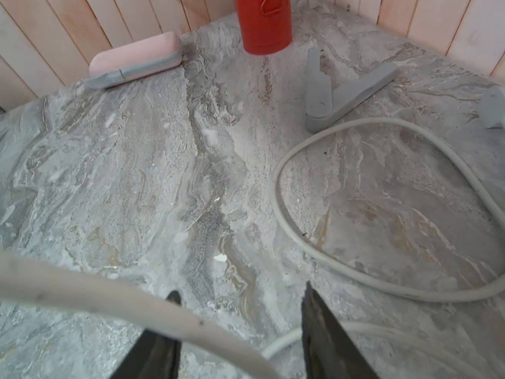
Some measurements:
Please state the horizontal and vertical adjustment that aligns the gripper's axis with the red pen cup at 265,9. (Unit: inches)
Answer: To center the red pen cup at 265,9 on the tool axis, the gripper moves 1.2 in to the right and 4.0 in up.
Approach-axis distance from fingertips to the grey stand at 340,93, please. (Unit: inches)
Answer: Still 10.3 in.
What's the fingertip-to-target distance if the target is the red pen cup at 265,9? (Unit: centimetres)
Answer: Around 40.9 cm to the red pen cup at 265,9.
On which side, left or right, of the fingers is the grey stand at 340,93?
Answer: Right for the grey stand at 340,93.
